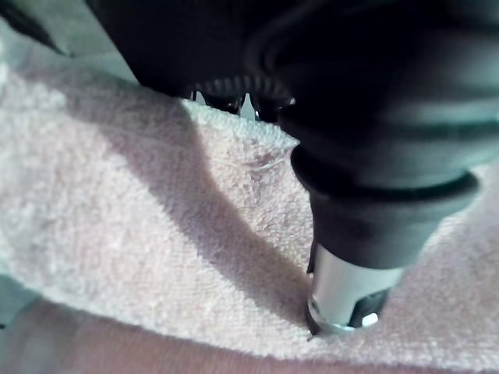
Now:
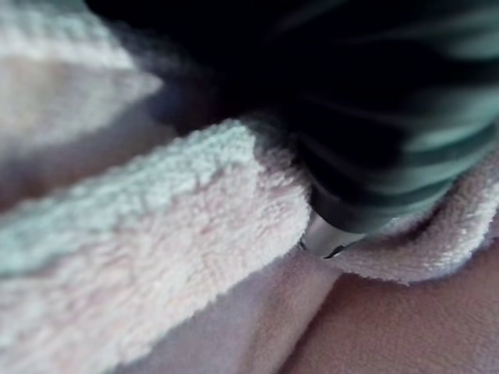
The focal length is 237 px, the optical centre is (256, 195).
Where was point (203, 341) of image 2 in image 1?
out of view
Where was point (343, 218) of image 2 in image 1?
on the gripper
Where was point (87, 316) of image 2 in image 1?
out of view
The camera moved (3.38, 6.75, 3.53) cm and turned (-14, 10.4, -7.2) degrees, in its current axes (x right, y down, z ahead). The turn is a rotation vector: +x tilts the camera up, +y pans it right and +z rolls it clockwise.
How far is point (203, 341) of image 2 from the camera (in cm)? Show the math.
In image 1: out of view, so can't triangulate
Estimated depth ≈ 11.1 cm
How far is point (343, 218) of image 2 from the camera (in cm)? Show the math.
In image 1: it moves with the camera, so can't triangulate
Estimated depth ≈ 7.2 cm
